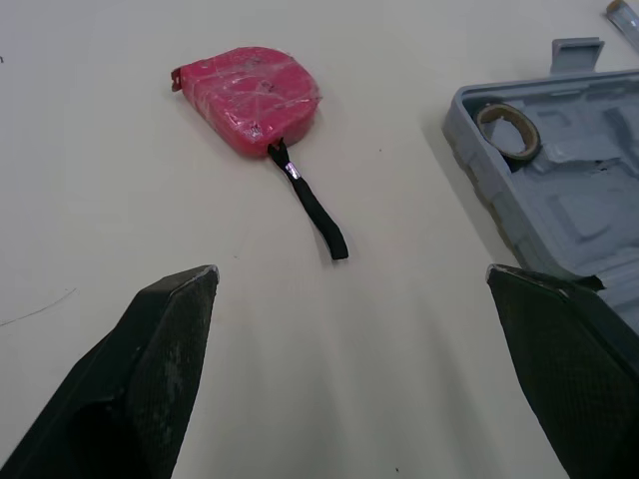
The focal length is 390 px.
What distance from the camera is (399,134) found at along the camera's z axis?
22.6cm

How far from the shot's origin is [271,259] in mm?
174

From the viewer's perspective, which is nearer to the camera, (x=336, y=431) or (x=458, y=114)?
(x=336, y=431)

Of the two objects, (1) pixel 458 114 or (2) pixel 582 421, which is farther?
(1) pixel 458 114

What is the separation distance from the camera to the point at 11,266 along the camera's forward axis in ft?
0.49

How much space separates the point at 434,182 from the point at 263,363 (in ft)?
0.43

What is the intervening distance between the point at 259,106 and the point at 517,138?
5.92 inches

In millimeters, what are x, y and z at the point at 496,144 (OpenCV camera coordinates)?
(101, -55, 222)

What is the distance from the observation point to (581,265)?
19.6cm

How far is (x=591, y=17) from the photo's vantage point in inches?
13.91

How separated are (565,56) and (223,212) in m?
0.24

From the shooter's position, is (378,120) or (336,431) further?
(378,120)

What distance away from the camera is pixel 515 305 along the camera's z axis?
8.8 cm

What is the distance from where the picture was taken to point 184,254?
166 mm

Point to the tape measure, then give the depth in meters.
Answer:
(251, 95), 0.190 meters

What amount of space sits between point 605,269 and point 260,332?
16.7 centimetres

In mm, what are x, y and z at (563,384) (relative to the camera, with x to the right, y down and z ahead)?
(44, 27, 71)

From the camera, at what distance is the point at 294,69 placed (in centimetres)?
20.7
